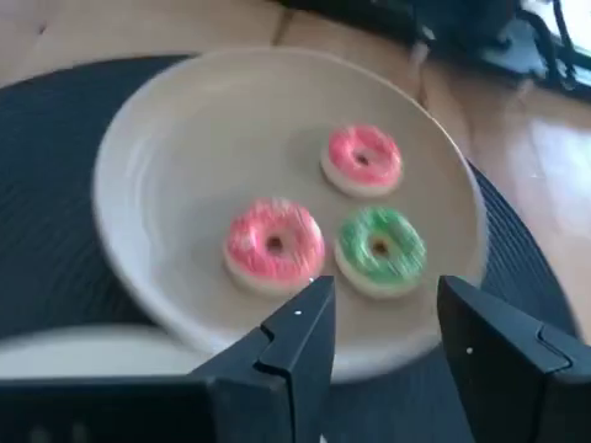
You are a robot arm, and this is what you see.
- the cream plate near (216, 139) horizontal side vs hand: left
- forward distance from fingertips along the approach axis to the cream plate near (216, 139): 12.0 cm
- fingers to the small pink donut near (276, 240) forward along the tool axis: 7.8 cm
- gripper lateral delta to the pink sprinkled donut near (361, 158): 0.7 cm to the left
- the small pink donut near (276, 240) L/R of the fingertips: left
